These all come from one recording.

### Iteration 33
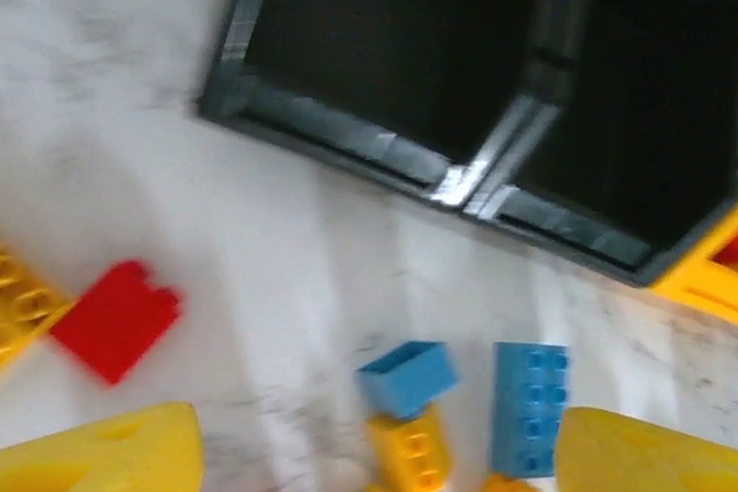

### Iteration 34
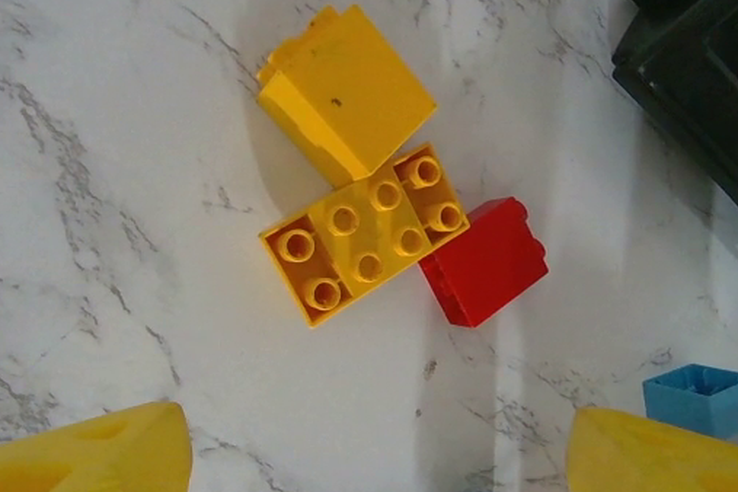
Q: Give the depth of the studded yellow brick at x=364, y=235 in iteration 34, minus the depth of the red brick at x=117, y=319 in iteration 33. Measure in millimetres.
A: -36mm.
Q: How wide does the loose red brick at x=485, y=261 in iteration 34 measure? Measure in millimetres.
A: 41mm.
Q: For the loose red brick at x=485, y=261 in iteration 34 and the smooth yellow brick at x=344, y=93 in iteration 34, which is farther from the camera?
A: The loose red brick.
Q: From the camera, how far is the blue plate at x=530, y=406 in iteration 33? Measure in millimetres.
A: 271mm.
